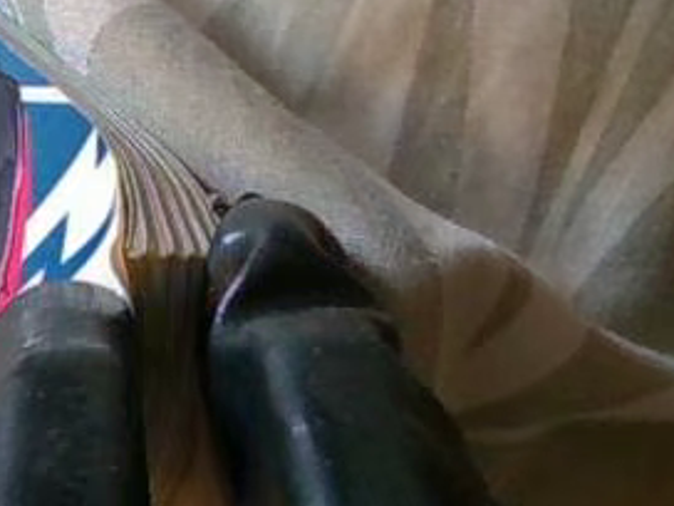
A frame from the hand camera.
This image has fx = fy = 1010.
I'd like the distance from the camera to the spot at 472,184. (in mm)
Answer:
131 millimetres
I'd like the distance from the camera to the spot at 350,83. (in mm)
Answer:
134 millimetres
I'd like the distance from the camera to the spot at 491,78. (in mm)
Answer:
135 millimetres
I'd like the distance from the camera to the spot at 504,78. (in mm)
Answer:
135 millimetres
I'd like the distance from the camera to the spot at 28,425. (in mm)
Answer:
62 millimetres
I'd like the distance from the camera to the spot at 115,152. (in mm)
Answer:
121 millimetres
